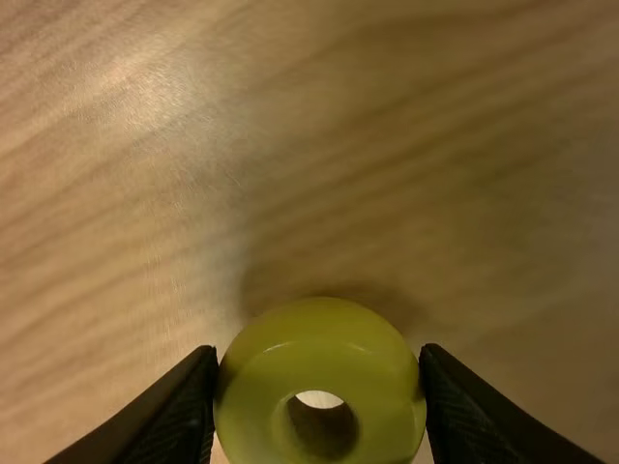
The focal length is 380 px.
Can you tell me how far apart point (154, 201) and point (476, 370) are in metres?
0.10

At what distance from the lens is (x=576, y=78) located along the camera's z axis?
0.289ft

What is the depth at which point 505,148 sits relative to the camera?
93 millimetres

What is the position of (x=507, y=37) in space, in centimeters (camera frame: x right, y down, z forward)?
(4.5, -4.5, 8.6)

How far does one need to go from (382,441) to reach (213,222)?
6.5 centimetres

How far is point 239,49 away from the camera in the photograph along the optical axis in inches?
3.52

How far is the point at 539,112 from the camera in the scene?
0.296ft

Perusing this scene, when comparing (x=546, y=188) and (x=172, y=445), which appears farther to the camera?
(x=546, y=188)

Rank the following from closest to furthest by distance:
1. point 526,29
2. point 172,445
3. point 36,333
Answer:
point 172,445
point 526,29
point 36,333

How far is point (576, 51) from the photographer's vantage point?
87 mm

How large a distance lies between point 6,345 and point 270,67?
0.11 meters

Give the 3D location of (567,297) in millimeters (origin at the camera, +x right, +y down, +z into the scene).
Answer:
(69, 18, 101)

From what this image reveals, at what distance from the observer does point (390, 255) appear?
100 mm

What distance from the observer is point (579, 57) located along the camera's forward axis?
0.09 m

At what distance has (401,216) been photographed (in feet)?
0.32

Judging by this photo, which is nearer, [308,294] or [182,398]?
[182,398]

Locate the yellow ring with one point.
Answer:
(245, 388)

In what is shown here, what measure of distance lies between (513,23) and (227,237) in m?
0.09
